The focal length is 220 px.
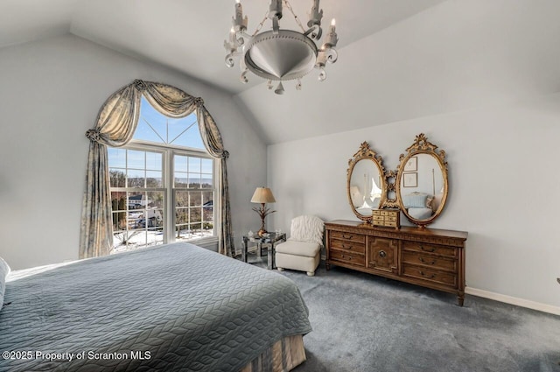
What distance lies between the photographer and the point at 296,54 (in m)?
1.41

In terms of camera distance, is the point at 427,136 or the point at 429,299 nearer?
the point at 429,299

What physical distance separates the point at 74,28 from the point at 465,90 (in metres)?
4.58

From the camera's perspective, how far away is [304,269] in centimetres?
340

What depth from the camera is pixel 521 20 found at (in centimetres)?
204

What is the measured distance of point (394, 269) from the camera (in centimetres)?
289

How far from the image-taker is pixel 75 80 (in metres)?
2.61

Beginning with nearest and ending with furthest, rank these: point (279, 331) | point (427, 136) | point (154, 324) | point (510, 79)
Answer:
point (154, 324)
point (279, 331)
point (510, 79)
point (427, 136)

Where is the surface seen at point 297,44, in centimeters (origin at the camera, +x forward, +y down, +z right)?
(135, -87, 11)

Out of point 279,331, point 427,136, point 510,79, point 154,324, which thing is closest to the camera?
point 154,324

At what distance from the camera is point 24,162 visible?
2295 mm

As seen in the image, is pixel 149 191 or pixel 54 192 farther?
pixel 149 191

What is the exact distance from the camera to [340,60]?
117 inches

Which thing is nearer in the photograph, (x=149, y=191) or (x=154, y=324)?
(x=154, y=324)

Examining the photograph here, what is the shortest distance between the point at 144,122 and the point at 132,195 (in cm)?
107

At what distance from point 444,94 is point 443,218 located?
5.29 feet

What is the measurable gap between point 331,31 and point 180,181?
10.3 ft

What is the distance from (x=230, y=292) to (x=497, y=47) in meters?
3.39

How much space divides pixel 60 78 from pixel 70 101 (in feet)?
0.85

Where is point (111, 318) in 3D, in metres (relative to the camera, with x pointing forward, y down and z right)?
(1.11, 0.66, -0.84)

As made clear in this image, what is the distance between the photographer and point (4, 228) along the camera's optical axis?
220cm

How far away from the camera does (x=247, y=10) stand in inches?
85.1

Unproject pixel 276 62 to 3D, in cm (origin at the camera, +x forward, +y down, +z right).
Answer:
(144, -80, -2)
